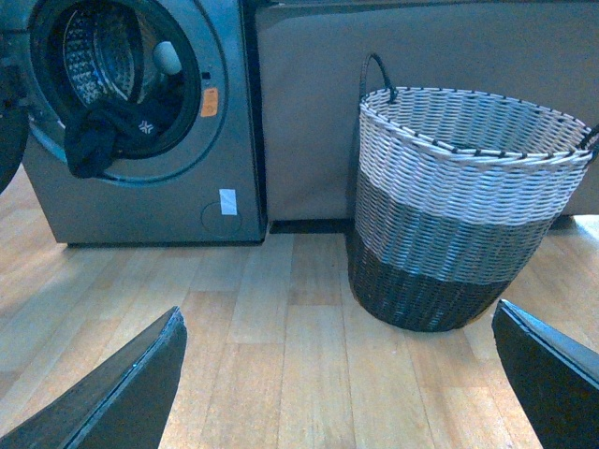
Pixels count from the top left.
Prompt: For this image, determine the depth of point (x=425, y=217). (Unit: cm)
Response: 65.7 cm

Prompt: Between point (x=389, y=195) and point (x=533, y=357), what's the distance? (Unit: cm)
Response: 61.4 cm

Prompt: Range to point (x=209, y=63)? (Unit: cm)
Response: 81.7 cm

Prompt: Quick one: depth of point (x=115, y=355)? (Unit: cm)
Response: 7.8 cm

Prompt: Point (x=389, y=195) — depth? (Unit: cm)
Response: 68.2 cm

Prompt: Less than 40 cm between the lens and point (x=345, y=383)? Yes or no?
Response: no

